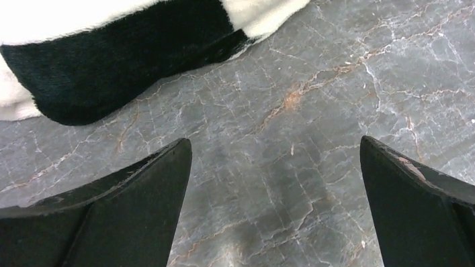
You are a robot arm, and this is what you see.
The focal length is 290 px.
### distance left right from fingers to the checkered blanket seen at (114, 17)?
left 7.3 centimetres

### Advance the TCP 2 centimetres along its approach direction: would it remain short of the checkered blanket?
yes

